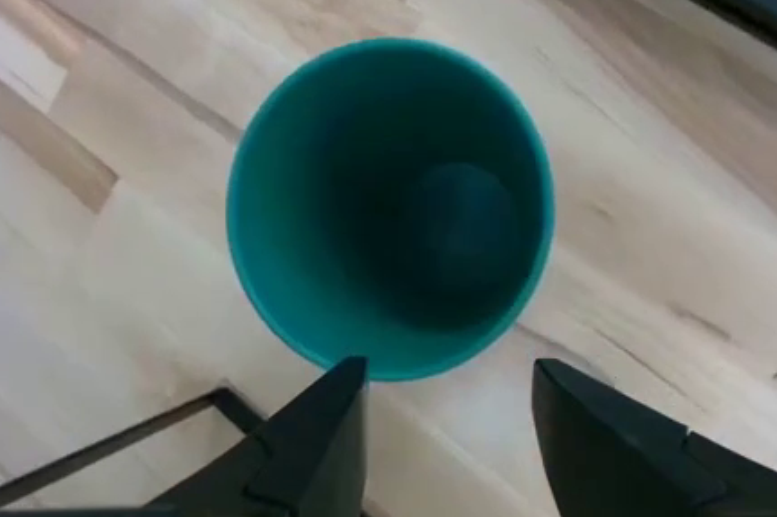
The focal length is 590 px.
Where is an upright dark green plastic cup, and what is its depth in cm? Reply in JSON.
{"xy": [388, 204], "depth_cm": 23.1}
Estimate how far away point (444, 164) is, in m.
0.23
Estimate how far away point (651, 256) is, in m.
0.21
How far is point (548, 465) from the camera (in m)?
0.10
